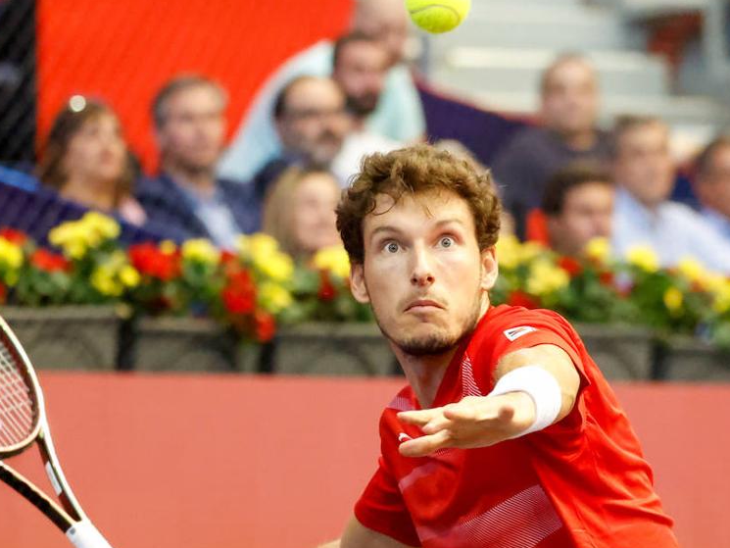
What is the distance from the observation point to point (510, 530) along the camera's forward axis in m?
6.91

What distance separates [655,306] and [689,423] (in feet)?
2.18

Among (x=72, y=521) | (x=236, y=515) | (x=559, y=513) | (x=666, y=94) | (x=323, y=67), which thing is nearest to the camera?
(x=559, y=513)

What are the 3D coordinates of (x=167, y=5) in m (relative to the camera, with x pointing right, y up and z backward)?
(-0.79, 1.07, -15.71)

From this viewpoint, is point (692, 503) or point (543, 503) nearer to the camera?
point (543, 503)

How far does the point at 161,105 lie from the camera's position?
47.4ft

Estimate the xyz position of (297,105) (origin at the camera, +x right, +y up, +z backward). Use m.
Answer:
(-0.25, 0.63, -14.70)

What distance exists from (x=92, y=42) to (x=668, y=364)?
3208 millimetres

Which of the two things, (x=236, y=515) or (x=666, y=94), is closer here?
(x=236, y=515)

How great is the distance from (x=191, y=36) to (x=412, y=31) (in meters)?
1.07

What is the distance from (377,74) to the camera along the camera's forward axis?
15.4 meters

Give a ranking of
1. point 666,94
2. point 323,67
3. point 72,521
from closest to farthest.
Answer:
point 72,521 → point 323,67 → point 666,94

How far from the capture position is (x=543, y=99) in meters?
15.8

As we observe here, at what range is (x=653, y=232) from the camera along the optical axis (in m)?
15.5

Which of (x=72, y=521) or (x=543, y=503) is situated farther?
(x=72, y=521)

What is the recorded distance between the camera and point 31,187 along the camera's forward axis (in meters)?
13.6

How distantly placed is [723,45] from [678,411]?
6955mm

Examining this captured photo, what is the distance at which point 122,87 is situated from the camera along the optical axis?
15.5 m

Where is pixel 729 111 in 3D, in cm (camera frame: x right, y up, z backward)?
(181, 81, -1949)

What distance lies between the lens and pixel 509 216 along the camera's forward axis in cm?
1469

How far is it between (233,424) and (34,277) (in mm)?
746

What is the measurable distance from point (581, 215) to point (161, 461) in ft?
10.7

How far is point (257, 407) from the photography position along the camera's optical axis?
1191 centimetres
